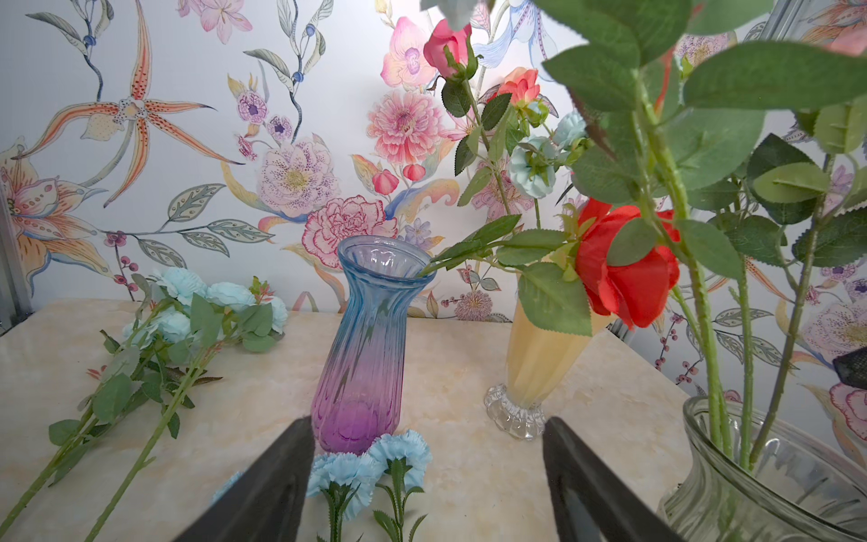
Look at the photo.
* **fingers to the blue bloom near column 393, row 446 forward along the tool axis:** 13.5 centimeters
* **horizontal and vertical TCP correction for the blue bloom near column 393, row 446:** left 3.7 centimeters; down 20.6 centimeters
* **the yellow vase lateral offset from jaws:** right 14.2 centimeters
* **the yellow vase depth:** 37.7 centimeters
